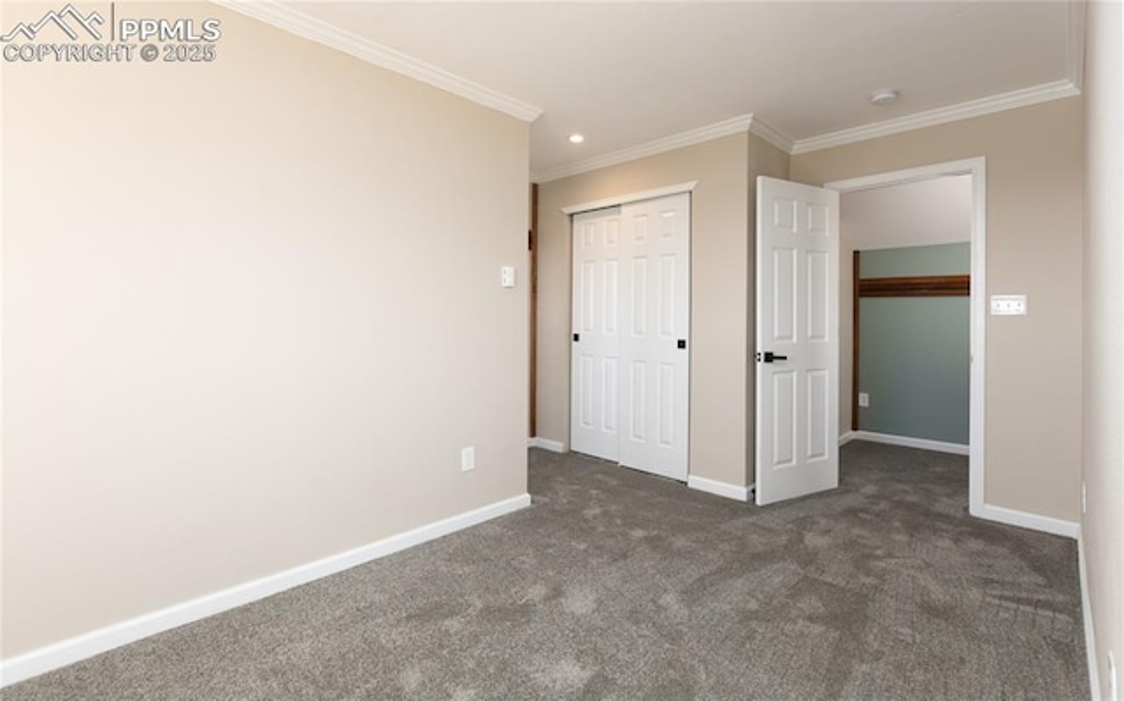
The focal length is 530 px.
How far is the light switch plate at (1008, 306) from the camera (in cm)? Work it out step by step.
Edges: (989, 305), (1027, 305)
Real size ≈ 21.4 cm
Size in pixels = 1027 − 989 = 38 px
Depth = focal length × real size / size in pixels = 530 × 21.4 / 38 = 298.5 cm
